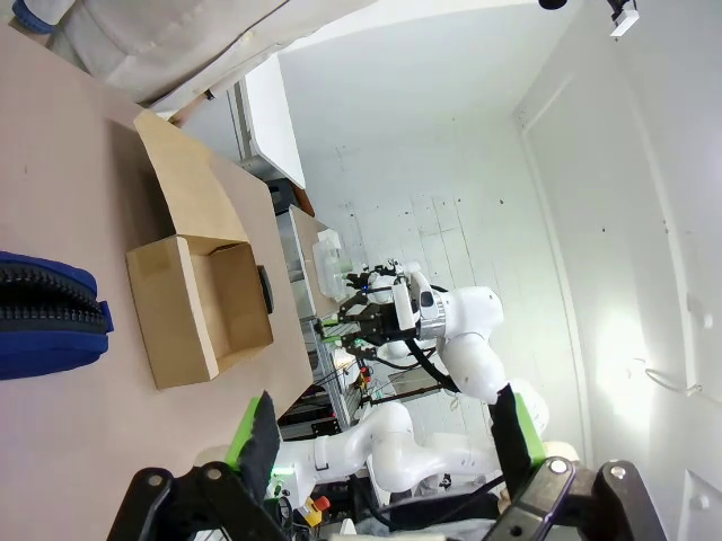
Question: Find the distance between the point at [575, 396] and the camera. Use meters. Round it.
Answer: about 3.37 m

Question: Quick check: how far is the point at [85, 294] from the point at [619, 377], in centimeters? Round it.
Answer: about 321 cm

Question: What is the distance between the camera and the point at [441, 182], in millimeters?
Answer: about 3366 mm

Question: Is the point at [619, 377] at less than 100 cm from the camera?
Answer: no

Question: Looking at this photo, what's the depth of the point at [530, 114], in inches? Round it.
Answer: about 119 in

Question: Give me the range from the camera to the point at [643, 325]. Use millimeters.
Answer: about 2129 mm

